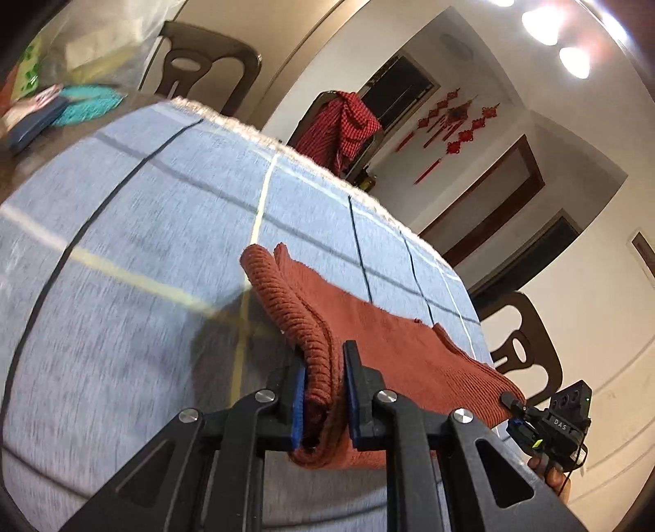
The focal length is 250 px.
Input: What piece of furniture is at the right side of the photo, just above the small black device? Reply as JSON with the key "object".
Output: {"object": "chair"}
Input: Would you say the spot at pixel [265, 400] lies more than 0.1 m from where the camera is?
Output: no
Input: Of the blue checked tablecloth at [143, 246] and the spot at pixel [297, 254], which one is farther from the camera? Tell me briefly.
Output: The spot at pixel [297, 254] sits farther back.
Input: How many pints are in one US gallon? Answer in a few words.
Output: 8 pints
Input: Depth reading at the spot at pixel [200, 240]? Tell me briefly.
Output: Its depth is about 0.208 m.
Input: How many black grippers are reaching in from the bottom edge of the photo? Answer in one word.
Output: One
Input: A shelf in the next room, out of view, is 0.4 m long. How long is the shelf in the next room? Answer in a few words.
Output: 0.4 m
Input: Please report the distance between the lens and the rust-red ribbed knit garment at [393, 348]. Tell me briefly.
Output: 0.248 m, roughly.
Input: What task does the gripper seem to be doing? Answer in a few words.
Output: Handling or folding a knit garment
